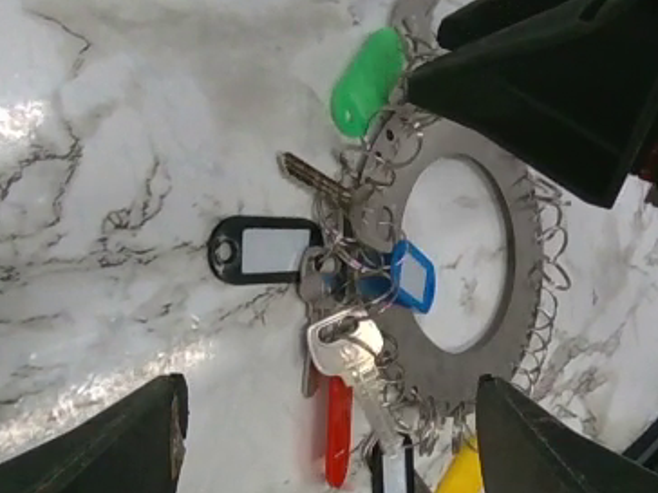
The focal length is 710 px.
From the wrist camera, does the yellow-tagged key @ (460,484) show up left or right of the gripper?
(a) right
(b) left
a
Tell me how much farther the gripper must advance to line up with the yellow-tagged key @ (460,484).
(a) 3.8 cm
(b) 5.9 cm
b
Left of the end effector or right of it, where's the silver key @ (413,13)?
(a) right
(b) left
a
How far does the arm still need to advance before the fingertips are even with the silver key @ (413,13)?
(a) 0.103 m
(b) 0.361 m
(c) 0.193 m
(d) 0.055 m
c
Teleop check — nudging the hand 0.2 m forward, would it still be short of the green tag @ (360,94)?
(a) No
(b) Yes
a
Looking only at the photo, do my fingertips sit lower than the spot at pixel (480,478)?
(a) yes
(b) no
b
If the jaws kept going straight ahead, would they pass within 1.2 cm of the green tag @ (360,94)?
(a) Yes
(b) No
b
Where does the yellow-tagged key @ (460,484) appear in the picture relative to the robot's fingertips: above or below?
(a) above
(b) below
b
